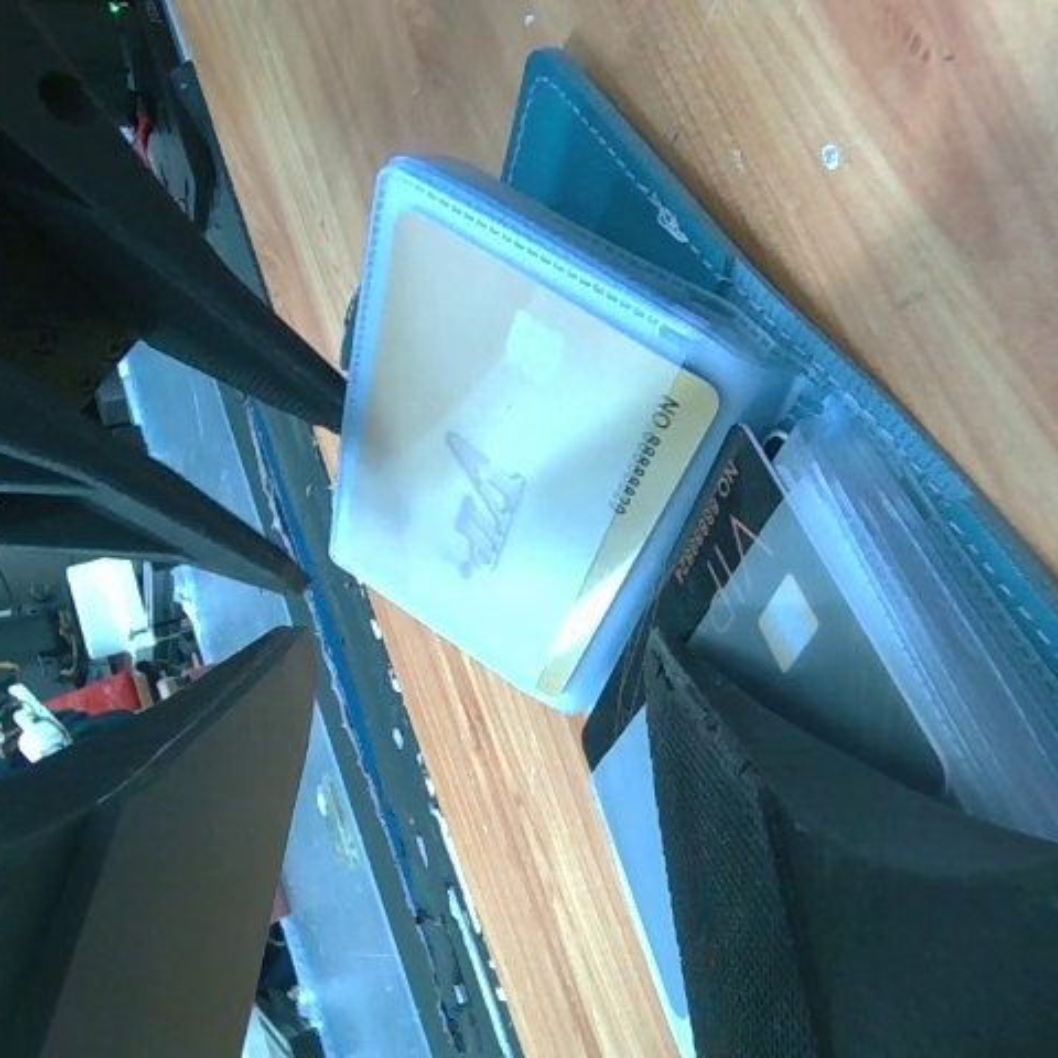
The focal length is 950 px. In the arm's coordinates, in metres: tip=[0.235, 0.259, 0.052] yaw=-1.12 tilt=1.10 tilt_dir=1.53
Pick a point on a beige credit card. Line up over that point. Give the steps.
Beige credit card: at (527, 439)
Where the gripper would land: (603, 608)
Error right in the image ≈ -0.009 m
Error up in the image ≈ 0.029 m
Image right, in the arm's axes = (cos(yaw), sin(yaw)) = (cos(-1.12), sin(-1.12)) = (0.436, -0.900)
Image up, in the arm's axes = (-sin(yaw), cos(yaw)) = (0.900, 0.436)
Move = error right · image right + error up · image up = -0.009 · (0.436, -0.900) + 0.029 · (0.900, 0.436) = (0.022, 0.021) m
New position = tip + move = (0.235, 0.259) + (0.022, 0.021) = (0.257, 0.280) m
Distance to move = √(0.022² + 0.021²) = 0.030 m
Lined up to begin with (within 0.02 m)? 0.030 ≥ 0.02, so no
